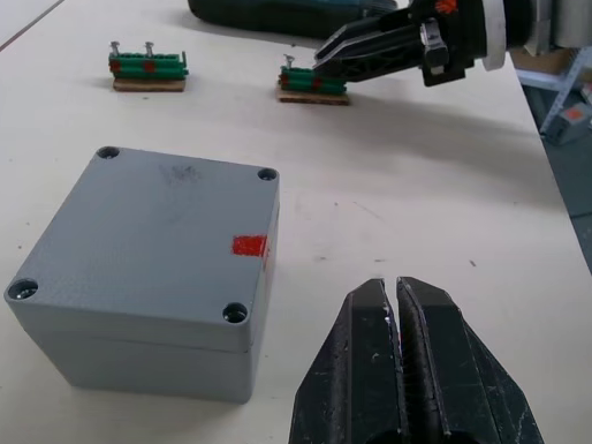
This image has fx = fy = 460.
Operator: How wide must the gripper open to fit around the lid? Report lengths in centimeters. Roughly is fine. Number only.
Robot: 7
